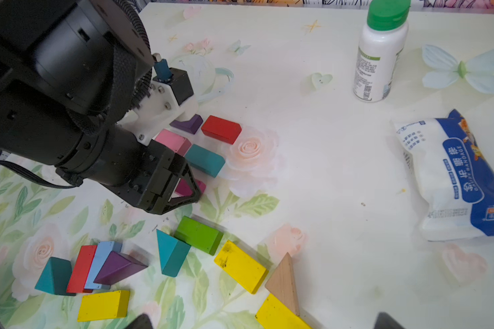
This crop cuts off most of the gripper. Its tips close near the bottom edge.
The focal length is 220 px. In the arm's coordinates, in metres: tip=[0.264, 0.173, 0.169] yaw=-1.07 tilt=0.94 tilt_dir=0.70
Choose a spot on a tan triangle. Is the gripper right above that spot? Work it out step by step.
Tan triangle: pixel (282, 287)
Spot straight below the gripper: (299, 316)
Gap right in the picture ≈ -0.014 m
Gap up in the picture ≈ 0.025 m
Picture right, in the arm's axes = (cos(yaw), sin(yaw)) = (cos(-1.07), sin(-1.07)) = (0.480, -0.877)
Picture up, in the arm's axes = (-sin(yaw), cos(yaw)) = (0.877, 0.480)
Move = gap right × picture right + gap up × picture up = -0.014 × (0.480, -0.877) + 0.025 × (0.877, 0.480) = (0.015, 0.024) m
Goal = tip + move = (0.264, 0.173) + (0.015, 0.024) = (0.279, 0.197) m
Length of the move = √(0.015² + 0.024²) = 0.028 m
Lined up (within 0.02 m)? 0.028 ≥ 0.02, so no
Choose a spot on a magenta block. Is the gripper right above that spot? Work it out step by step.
Magenta block: pixel (122, 266)
Spot straight below the gripper: (299, 316)
Gap right in the picture ≈ -0.217 m
Gap up in the picture ≈ 0.050 m
Picture right, in the arm's axes = (cos(yaw), sin(yaw)) = (cos(-1.07), sin(-1.07)) = (0.480, -0.877)
Picture up, in the arm's axes = (-sin(yaw), cos(yaw)) = (0.877, 0.480)
Move = gap right × picture right + gap up × picture up = -0.217 × (0.480, -0.877) + 0.050 × (0.877, 0.480) = (-0.060, 0.214) m
Goal = tip + move = (0.264, 0.173) + (-0.060, 0.214) = (0.204, 0.387) m
Length of the move = √((-0.060)² + 0.214²) = 0.222 m
Lined up (within 0.02 m)? 0.222 ≥ 0.02, so no
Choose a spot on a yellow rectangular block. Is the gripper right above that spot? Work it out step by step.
Yellow rectangular block: pixel (102, 306)
Spot straight below the gripper: (299, 316)
Gap right in the picture ≈ -0.244 m
Gap up in the picture ≈ 0.007 m
Picture right, in the arm's axes = (cos(yaw), sin(yaw)) = (cos(-1.07), sin(-1.07)) = (0.480, -0.877)
Picture up, in the arm's axes = (-sin(yaw), cos(yaw)) = (0.877, 0.480)
Move = gap right × picture right + gap up × picture up = -0.244 × (0.480, -0.877) + 0.007 × (0.877, 0.480) = (-0.111, 0.217) m
Goal = tip + move = (0.264, 0.173) + (-0.111, 0.217) = (0.153, 0.390) m
Length of the move = √((-0.111)² + 0.217²) = 0.244 m
Lined up (within 0.02 m)? 0.244 ≥ 0.02, so no
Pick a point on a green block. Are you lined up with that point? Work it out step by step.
Green block: pixel (199, 235)
Spot straight below the gripper: (299, 316)
Gap right in the picture ≈ -0.120 m
Gap up in the picture ≈ 0.084 m
Picture right, in the arm's axes = (cos(yaw), sin(yaw)) = (cos(-1.07), sin(-1.07)) = (0.480, -0.877)
Picture up, in the arm's axes = (-sin(yaw), cos(yaw)) = (0.877, 0.480)
Move = gap right × picture right + gap up × picture up = -0.120 × (0.480, -0.877) + 0.084 × (0.877, 0.480) = (0.016, 0.146) m
Goal = tip + move = (0.264, 0.173) + (0.016, 0.146) = (0.280, 0.319) m
Length of the move = √(0.016² + 0.146²) = 0.147 m
Lined up (within 0.02 m)? 0.147 ≥ 0.02, so no
